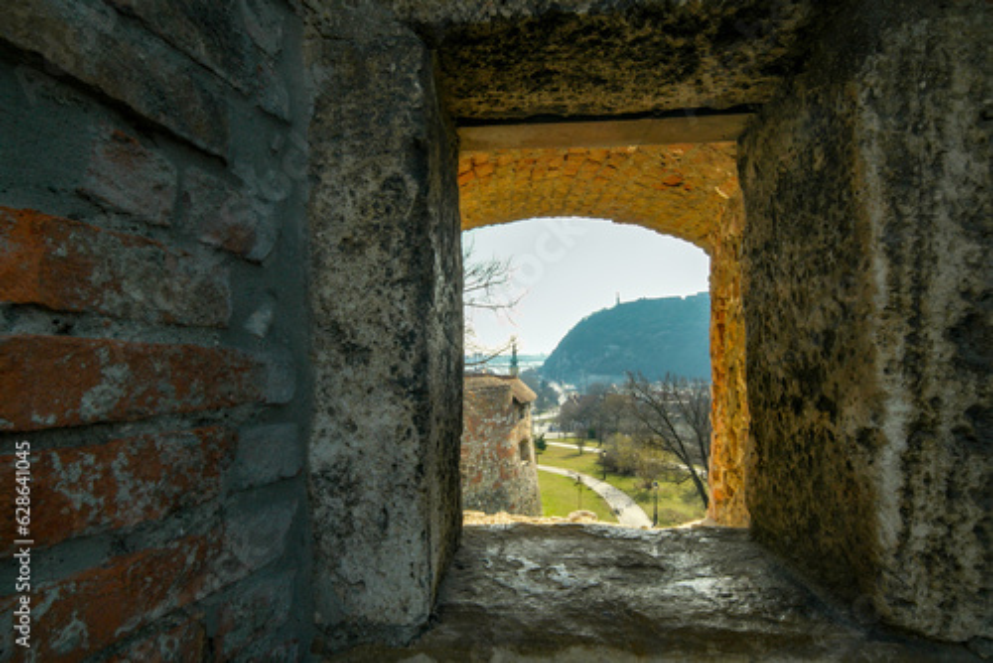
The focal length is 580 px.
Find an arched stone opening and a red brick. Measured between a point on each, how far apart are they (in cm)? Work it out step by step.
Arched stone opening: pixel (658, 207), depth ≈ 219.5 cm
Red brick: pixel (132, 177), depth ≈ 83.7 cm
Gap across the image ≈ 116.3 cm
Depth gap = 219.5 − 83.7 = 135.8 cm
Straight-line distance = √(gap across the image² + depth gap²) = √(116.3² + 135.8²) = 178.8 cm
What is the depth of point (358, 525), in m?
1.038
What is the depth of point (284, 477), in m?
1.010
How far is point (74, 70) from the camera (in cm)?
78.4
